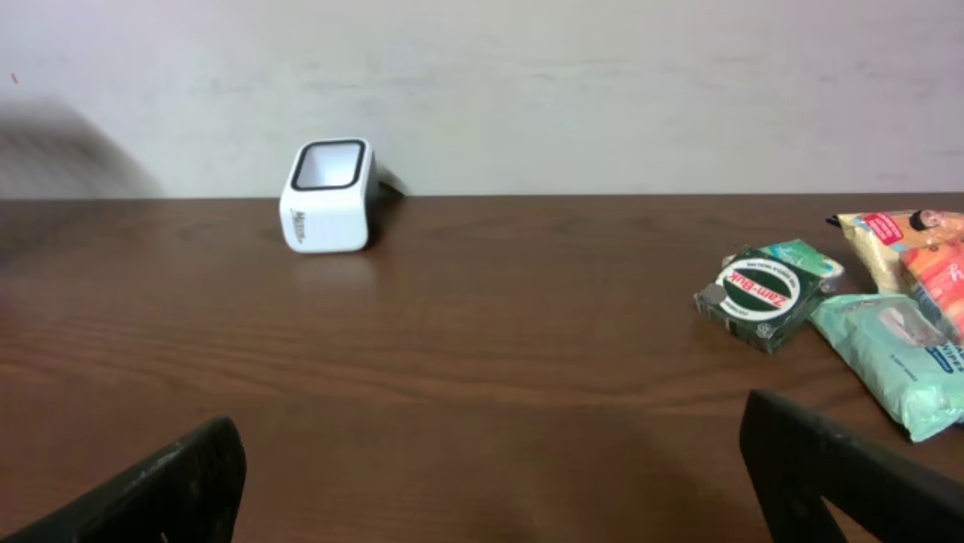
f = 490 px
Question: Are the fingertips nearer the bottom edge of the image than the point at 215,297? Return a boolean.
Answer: true

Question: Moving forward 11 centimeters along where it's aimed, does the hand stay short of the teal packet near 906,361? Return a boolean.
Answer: true

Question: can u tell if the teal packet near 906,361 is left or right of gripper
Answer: right

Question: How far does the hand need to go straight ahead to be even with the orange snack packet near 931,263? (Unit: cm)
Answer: 23.7 centimeters

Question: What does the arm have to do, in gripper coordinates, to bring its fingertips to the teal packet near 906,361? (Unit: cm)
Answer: 25.4 centimeters right, 9.8 centimeters down, 17.0 centimeters forward

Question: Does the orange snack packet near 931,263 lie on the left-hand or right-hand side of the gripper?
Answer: right

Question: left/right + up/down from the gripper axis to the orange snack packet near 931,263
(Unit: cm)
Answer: 31.3 centimeters right, 6.4 centimeters down

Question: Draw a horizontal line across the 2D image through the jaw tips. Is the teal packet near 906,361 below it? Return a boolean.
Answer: false

